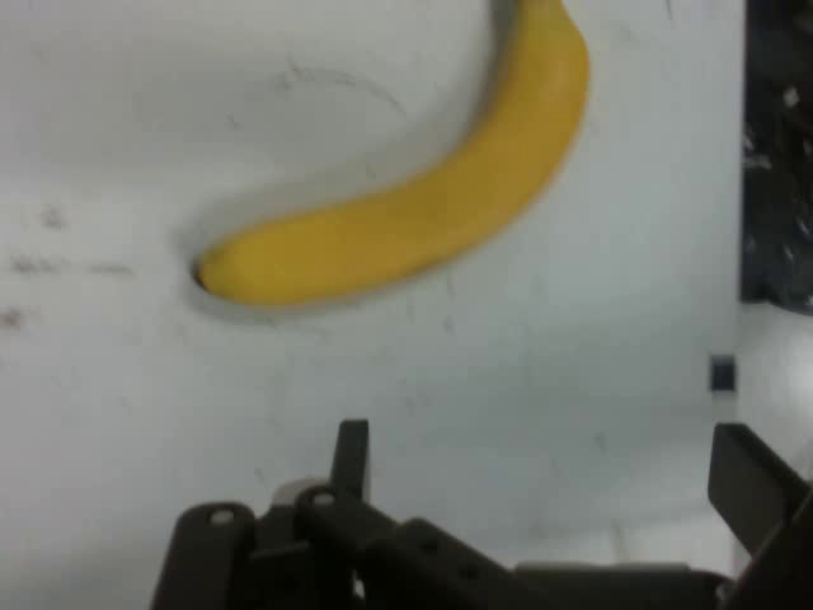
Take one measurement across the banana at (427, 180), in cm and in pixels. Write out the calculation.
Actual size ~ 16.6 cm
Edge pixels: (271, 306), (587, 52)
Size in the image = sqrt((587 - 271)**2 + (306 - 52)**2) = 405 px
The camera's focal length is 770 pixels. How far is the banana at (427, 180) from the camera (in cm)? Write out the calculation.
Depth = focal length * actual size / size in the image = 770 * 16.6 / 405 = 31.6 cm
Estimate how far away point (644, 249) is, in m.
0.363
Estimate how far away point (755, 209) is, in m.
0.369
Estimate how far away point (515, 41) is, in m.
0.319
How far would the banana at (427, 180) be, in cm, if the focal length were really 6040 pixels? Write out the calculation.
Depth = focal length * actual size / size in the image = 6040 * 16.6 / 405 = 247.6 cm
